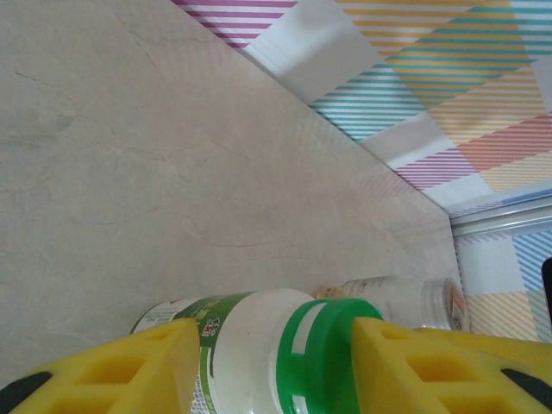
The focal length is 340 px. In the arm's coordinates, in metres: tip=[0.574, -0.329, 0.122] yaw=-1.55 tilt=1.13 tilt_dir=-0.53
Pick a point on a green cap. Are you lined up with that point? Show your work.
Green cap: at (326, 349)
Where the gripper would land if lowered vertically: (274, 336)
Error right in the image ~ 0.004 m
Error up in the image ~ -0.004 m
Image right, in the arm's axes = (cos(yaw), sin(yaw)) = (cos(-1.55), sin(-1.55)) = (0.021, -1.000)
Image up, in the arm's axes = (-sin(yaw), cos(yaw)) = (1.000, 0.021)
Move = error right * image right + error up * image up = 0.004 * (0.021, -1.000) + (-0.004) * (1.000, 0.021) = (-0.004, -0.004) m
New position = tip + move = (0.574, -0.329) + (-0.004, -0.004) = (0.570, -0.333) m
Length of the move = sqrt((-0.004)**2 + (-0.004)**2) = 0.006 m
Lined up (within 0.02 m)? 0.006 < 0.02, so yes
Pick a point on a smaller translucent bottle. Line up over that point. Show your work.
Smaller translucent bottle: at (393, 300)
Where the gripper would land if lowered vertically: (274, 336)
Error right in the image ~ 0.140 m
Error up in the image ~ 0.028 m
Image right, in the arm's axes = (cos(yaw), sin(yaw)) = (cos(-1.55), sin(-1.55)) = (0.021, -1.000)
Image up, in the arm's axes = (-sin(yaw), cos(yaw)) = (1.000, 0.021)
Move = error right * image right + error up * image up = 0.140 * (0.021, -1.000) + 0.028 * (1.000, 0.021) = (0.031, -0.139) m
New position = tip + move = (0.574, -0.329) + (0.031, -0.139) = (0.605, -0.468) m
Length of the move = sqrt(0.031**2 + (-0.139)**2) = 0.142 m
Already lined up (within 0.02 m)? 0.142 >= 0.02, so no
